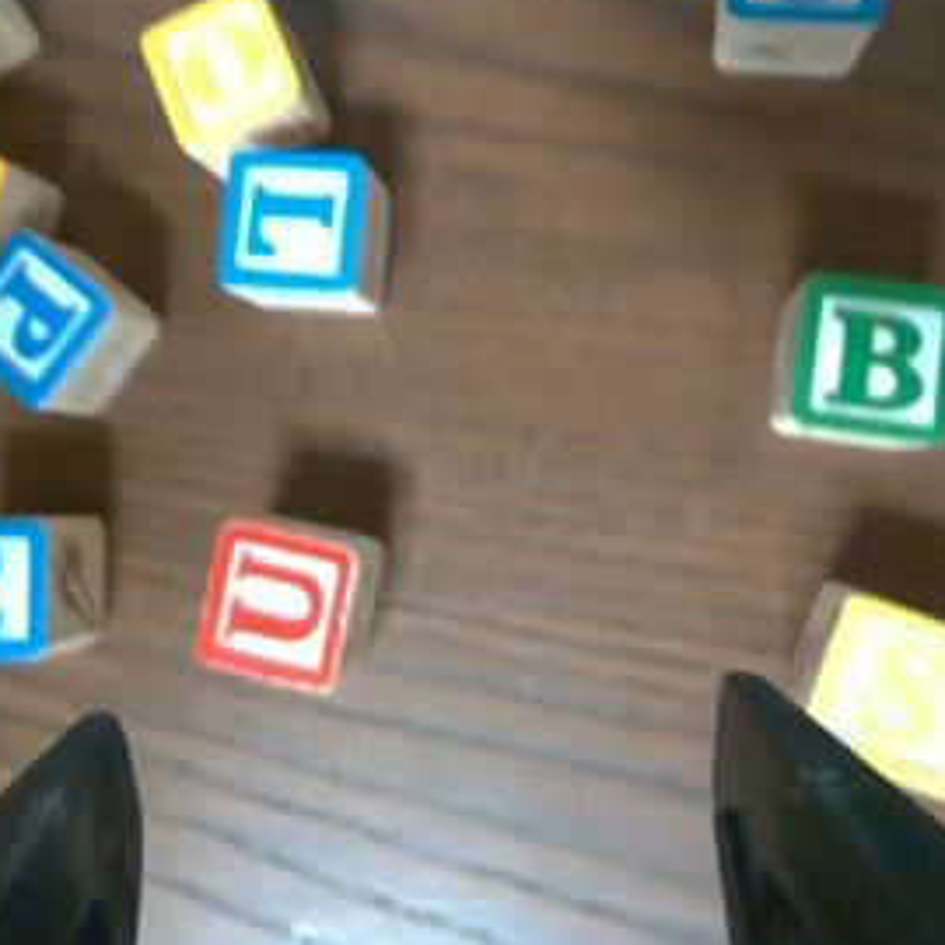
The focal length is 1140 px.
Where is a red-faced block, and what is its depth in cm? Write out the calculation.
Pixel: (299, 572)
Edge pixels: (271, 684), (305, 527)
Span in the image = √((305 - 271)² + (684 - 527)²) = 161 px
True span ≈ 3.3 cm
Depth = focal length × true span / span in the image = 1140 × 3.3 / 161 = 23.4 cm
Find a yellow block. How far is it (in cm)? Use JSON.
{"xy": [911, 673], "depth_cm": 21.0}
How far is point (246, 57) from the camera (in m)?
0.247
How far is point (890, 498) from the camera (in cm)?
24.1
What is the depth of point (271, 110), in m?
0.245
